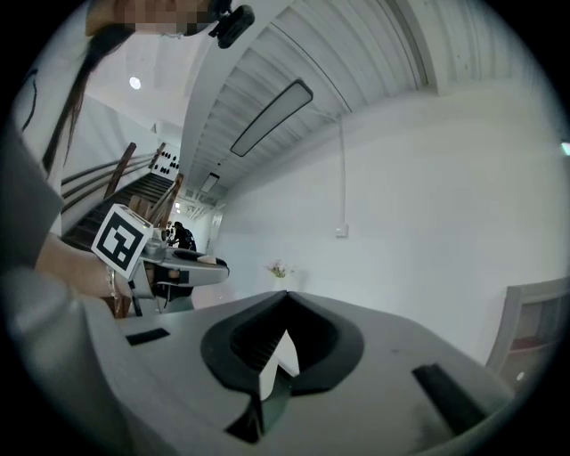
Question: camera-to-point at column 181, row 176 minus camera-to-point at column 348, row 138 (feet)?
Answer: 4.9

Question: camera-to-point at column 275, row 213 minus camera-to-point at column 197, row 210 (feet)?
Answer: -11.9

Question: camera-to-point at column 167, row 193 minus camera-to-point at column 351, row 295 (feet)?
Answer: 3.6

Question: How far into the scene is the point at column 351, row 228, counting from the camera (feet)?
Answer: 2.9

